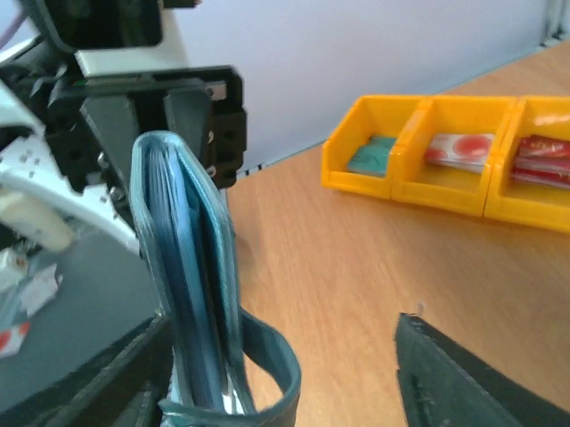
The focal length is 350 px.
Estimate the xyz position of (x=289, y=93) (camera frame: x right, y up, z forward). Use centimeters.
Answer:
(1.5, 23.5, 70.3)

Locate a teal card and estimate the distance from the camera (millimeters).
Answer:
[374, 157], 587 millimeters

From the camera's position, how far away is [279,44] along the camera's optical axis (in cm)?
63.6

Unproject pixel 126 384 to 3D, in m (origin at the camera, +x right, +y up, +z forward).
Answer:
(-0.031, -0.035, 0.070)

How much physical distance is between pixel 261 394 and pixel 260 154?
51.1 cm

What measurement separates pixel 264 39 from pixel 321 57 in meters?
0.115

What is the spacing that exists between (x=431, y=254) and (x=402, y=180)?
4.37 inches

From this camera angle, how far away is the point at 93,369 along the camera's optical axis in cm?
6.4

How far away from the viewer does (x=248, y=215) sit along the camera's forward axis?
63.1 centimetres

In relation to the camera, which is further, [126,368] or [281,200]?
[281,200]

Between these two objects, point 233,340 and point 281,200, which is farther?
point 281,200

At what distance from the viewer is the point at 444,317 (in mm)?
394

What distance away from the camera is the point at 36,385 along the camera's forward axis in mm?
538

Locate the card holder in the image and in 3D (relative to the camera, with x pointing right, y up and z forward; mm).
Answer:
(183,276), at (-26, -17, 90)

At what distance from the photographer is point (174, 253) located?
0.089m

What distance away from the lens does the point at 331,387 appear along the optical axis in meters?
0.389

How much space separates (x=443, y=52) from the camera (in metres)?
0.701

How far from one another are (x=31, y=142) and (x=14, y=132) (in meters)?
0.022

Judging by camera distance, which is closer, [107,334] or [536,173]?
[536,173]

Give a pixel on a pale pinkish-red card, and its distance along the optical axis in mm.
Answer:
(459,149), 523 mm
